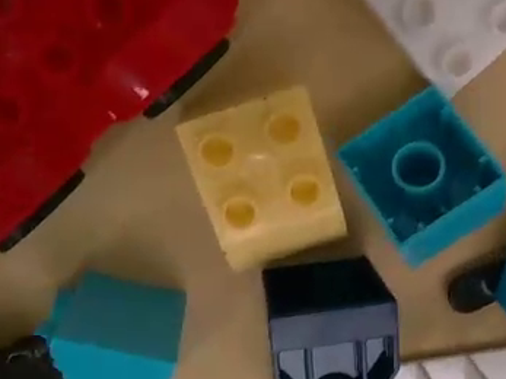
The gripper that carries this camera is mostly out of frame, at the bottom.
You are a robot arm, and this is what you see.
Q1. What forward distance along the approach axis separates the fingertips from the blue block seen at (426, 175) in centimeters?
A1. 6.3

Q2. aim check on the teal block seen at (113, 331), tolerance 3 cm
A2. No

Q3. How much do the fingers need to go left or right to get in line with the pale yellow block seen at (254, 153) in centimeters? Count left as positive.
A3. 1.8

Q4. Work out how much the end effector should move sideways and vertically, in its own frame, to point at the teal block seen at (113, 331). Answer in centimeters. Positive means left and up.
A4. 5.4, -2.7

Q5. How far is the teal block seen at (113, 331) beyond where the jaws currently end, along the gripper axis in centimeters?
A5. 3.9

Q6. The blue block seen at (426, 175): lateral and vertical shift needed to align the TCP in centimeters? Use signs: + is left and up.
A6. -2.5, 0.4

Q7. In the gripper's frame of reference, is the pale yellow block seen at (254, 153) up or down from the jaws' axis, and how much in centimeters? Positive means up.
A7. 1.4

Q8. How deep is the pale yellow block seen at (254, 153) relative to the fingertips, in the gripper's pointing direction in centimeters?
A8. 5.6

